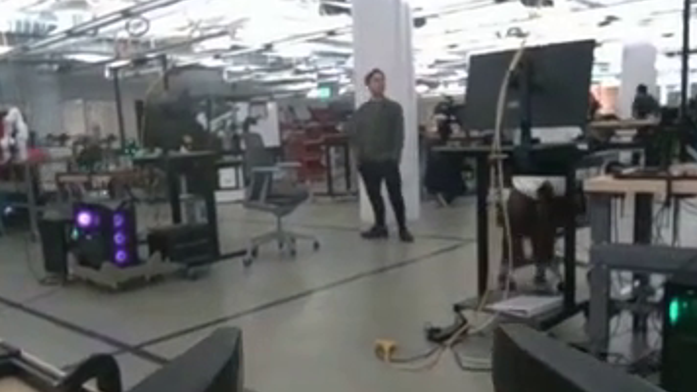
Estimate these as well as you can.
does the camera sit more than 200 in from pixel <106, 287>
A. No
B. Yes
A
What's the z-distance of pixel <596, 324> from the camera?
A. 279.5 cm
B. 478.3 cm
A
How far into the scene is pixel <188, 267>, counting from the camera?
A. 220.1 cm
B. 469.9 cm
B
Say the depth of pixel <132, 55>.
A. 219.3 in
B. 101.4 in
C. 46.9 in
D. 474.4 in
A
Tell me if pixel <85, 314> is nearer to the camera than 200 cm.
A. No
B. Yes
A
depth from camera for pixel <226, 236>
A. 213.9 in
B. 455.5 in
A
